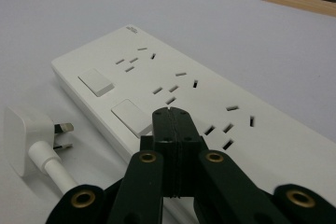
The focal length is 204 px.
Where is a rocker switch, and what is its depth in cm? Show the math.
Pixel: (132, 116)
Endpoints: (125, 125), (140, 110)
Size in the image = sqrt((140 - 125)^2 + (125 - 110)^2) = 21 px
Physical size ≈ 1.3 cm
Distance from the camera = focal length * physical size / size in the image = 204 * 1.3 / 21 = 12.6 cm
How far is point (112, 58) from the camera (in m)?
0.161
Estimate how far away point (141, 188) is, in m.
0.057
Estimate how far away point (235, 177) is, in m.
0.060
